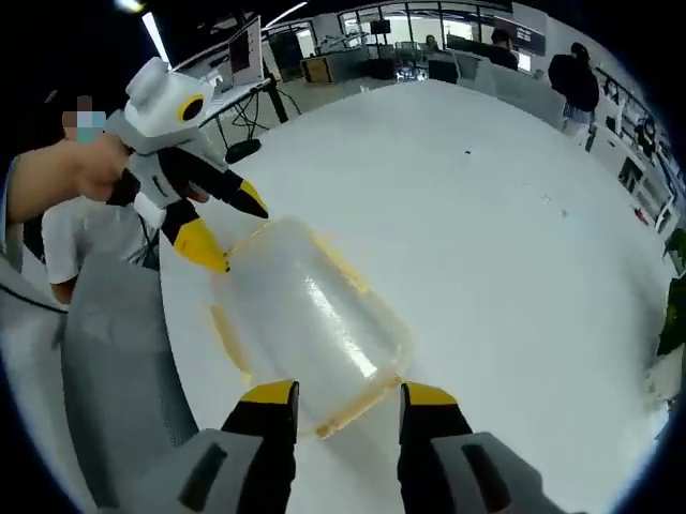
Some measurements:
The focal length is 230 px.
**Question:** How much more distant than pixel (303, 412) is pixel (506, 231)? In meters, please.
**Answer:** about 0.055 m

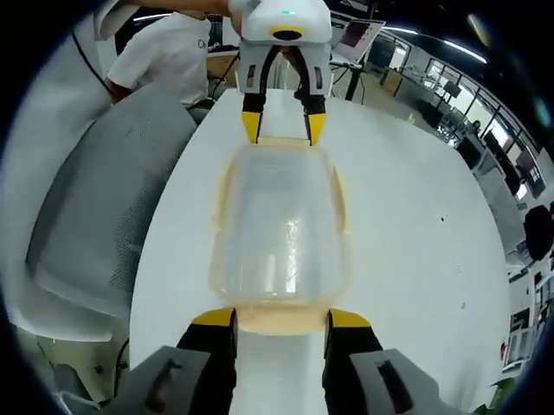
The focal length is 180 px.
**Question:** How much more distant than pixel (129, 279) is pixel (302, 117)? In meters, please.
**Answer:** about 0.224 m

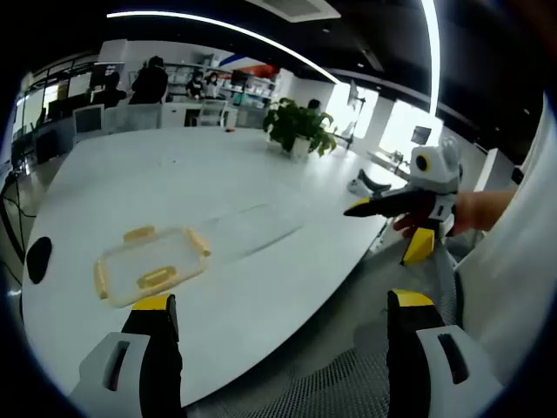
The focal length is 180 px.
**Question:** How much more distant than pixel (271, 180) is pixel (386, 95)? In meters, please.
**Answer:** about 3.477 m

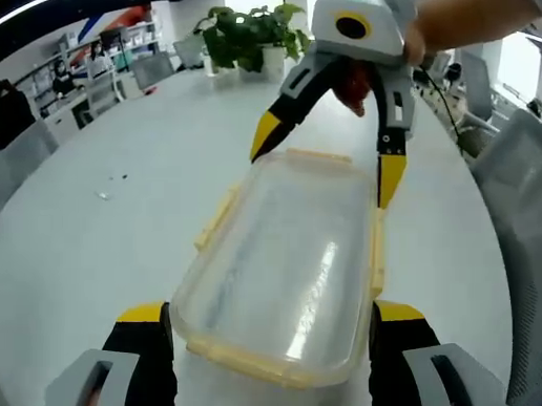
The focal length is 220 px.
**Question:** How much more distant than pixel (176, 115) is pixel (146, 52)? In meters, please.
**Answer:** about 3.236 m

